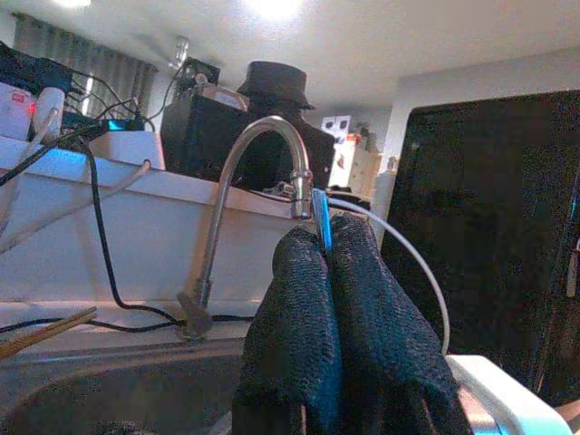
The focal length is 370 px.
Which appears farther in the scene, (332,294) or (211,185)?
(211,185)

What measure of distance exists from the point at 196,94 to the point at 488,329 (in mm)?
573

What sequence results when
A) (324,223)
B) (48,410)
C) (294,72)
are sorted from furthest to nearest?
1. (294,72)
2. (48,410)
3. (324,223)

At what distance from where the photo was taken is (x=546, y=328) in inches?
17.56

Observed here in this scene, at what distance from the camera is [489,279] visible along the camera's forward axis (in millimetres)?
496

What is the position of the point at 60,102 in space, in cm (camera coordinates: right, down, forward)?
(-27.5, -13.6, 43.1)

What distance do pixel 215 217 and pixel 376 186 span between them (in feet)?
1.045

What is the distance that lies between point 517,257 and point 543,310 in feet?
0.227

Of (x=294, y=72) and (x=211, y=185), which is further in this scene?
(x=294, y=72)

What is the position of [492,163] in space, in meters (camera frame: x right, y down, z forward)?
(0.287, -0.077, 0.522)

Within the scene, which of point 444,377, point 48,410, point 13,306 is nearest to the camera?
point 444,377

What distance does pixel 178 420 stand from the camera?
1.581 feet

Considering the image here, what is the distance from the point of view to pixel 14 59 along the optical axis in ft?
1.413

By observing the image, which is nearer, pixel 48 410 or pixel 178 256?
pixel 48 410

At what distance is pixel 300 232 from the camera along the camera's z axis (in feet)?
0.288

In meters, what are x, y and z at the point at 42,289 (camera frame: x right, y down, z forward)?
(-0.313, 0.090, 0.455)

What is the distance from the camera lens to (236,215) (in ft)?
1.943

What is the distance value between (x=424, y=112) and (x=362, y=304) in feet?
2.070

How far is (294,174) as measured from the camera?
1.319 feet

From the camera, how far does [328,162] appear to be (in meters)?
0.773

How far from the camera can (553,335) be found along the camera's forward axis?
44.8 centimetres

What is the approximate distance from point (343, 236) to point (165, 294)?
51.5 cm

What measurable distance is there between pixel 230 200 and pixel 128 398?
11.56 inches
